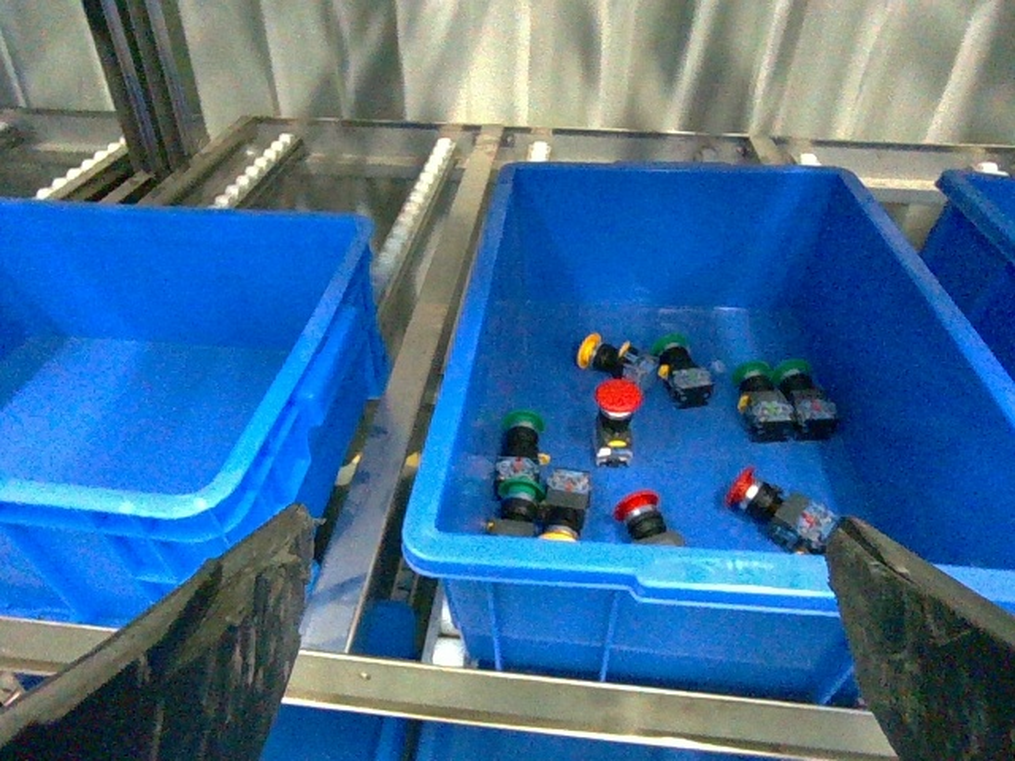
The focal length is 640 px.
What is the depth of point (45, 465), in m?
0.558
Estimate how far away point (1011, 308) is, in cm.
53.2
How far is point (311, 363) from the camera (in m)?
0.438
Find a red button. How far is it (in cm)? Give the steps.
Position in the image: (619, 397)
Edge pixels: (595, 397), (641, 397)
Apparent span = 641 - 595 = 46 px
Physical span ~ 4.2 cm
Distance = focal length * physical span / apparent span = 640 * 4.2 / 46 = 58.4 cm
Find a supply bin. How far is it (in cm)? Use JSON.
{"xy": [766, 262], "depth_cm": 69.5}
